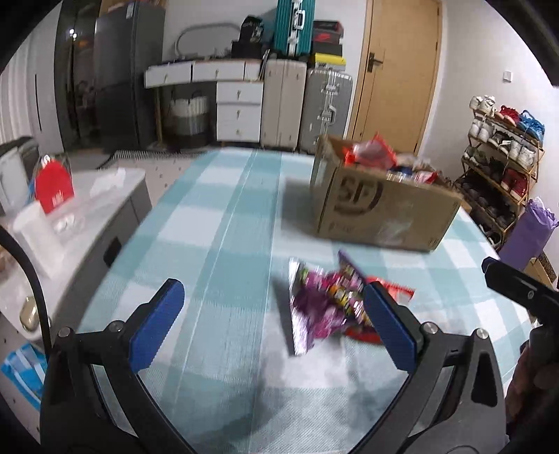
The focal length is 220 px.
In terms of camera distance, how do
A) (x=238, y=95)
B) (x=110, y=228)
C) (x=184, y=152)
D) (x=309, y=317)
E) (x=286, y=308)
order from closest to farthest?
(x=309, y=317), (x=286, y=308), (x=110, y=228), (x=238, y=95), (x=184, y=152)

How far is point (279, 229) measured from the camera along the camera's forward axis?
1.102 ft

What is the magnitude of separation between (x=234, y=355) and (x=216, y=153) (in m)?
0.525

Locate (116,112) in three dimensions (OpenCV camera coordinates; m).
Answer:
(-1.688, -1.134, 1.626)

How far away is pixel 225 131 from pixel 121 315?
1.961m

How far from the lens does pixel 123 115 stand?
5.369ft

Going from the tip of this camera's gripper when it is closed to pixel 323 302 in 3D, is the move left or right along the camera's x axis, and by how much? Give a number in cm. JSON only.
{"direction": "right", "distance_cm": 4.8}

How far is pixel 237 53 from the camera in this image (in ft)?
4.861

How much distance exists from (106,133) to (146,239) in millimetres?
2515

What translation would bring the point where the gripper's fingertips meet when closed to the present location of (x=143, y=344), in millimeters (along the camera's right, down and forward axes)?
(-48, 12, -72)

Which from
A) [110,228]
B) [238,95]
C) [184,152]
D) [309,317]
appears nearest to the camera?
[309,317]

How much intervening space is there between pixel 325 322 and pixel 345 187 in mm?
166

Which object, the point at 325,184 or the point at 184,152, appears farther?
the point at 184,152

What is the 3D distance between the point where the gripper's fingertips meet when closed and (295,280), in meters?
0.098

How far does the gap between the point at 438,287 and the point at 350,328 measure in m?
0.187

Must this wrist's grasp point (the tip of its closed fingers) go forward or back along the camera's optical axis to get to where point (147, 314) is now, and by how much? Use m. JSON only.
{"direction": "back", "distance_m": 0.062}

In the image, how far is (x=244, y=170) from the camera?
490mm

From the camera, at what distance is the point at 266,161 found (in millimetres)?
546

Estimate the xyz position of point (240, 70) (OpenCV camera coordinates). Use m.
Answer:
(-0.289, -1.269, 1.509)

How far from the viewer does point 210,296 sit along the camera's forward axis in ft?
0.755

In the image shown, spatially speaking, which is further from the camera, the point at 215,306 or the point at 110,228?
the point at 110,228

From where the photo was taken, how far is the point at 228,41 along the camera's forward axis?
1580 millimetres

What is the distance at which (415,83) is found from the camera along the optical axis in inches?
71.01

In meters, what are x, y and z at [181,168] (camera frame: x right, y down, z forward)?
(-0.787, -0.435, 1.688)

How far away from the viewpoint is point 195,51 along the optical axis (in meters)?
1.648

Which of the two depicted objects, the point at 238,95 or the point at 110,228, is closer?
the point at 110,228

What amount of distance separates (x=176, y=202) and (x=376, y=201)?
337 millimetres
